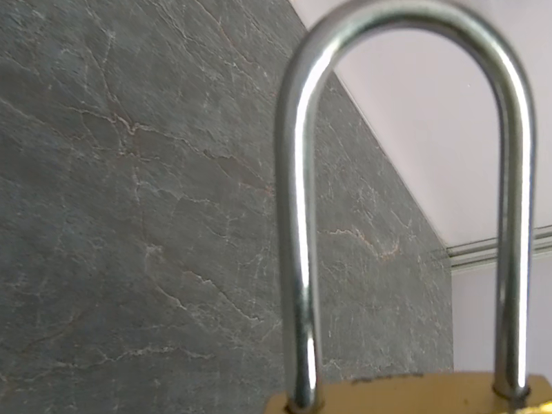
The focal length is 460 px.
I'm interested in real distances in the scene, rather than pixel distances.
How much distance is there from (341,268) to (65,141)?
0.271 meters

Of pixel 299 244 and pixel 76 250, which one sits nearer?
pixel 299 244

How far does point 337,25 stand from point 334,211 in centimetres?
40.4

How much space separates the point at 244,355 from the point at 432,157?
0.437 meters

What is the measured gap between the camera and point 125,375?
10.54 inches

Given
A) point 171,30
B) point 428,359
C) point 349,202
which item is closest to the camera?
point 171,30

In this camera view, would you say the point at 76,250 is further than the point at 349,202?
No

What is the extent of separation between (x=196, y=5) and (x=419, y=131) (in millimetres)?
360

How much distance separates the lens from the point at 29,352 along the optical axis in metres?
0.238

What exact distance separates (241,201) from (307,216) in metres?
0.289

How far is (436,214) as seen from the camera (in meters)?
0.751

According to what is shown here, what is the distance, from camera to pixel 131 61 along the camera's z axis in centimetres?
31.6

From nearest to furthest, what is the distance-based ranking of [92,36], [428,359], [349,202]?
[92,36] < [349,202] < [428,359]

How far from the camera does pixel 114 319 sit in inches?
10.64

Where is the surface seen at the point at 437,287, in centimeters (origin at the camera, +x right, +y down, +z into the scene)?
(25.2, 11.8, 69.0)

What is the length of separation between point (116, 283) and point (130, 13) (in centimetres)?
15.8

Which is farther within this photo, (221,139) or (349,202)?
(349,202)

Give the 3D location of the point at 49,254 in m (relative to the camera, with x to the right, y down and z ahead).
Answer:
(-0.099, 0.020, 0.253)

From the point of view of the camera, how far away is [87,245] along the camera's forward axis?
10.55 inches

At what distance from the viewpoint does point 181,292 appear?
1.006 ft

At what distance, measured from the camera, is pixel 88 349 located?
0.257m

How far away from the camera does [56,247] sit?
25.7 cm

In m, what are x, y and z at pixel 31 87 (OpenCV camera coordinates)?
(-0.112, -0.055, 0.265)
